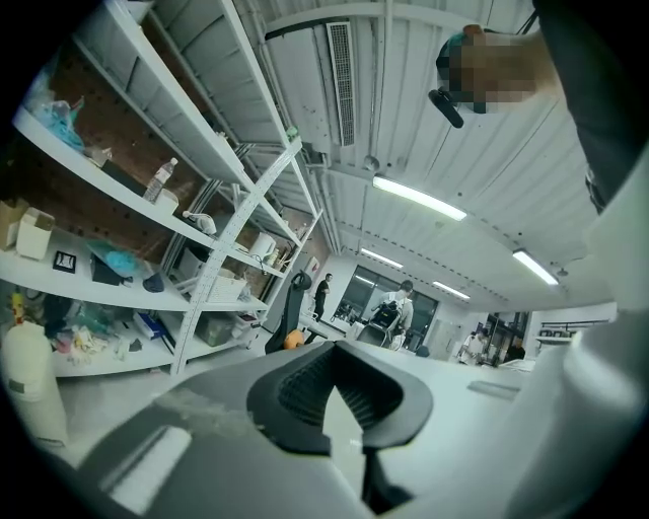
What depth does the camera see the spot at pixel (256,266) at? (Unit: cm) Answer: 116.1 centimeters
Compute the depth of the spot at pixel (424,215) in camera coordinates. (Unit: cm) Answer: 219.8 centimeters
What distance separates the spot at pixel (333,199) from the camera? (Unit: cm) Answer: 298.4 centimeters
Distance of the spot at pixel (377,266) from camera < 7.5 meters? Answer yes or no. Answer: yes
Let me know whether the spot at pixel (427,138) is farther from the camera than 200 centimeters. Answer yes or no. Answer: no
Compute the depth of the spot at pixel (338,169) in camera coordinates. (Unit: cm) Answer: 198.5 centimeters
